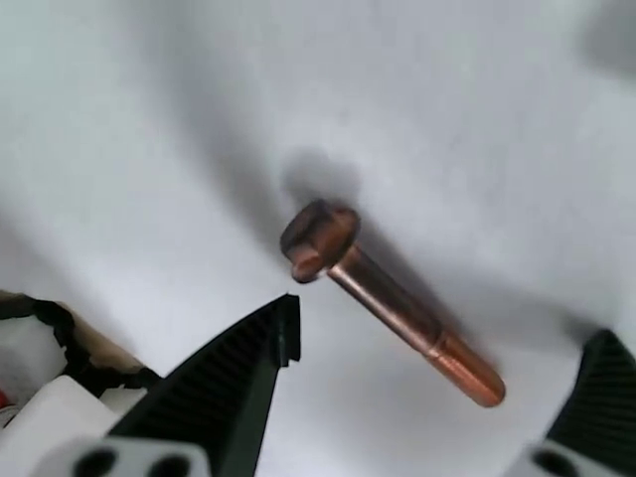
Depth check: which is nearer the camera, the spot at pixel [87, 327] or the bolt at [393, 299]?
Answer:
The bolt at [393, 299].
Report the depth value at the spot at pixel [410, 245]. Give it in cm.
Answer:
10.7 cm.
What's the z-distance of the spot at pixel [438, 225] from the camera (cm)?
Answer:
10.1 cm.
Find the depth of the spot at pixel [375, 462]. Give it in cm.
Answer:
17.1 cm.
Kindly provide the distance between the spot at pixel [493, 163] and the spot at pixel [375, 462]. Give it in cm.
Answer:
13.0 cm.
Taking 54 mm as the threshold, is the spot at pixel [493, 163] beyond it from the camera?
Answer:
Yes.
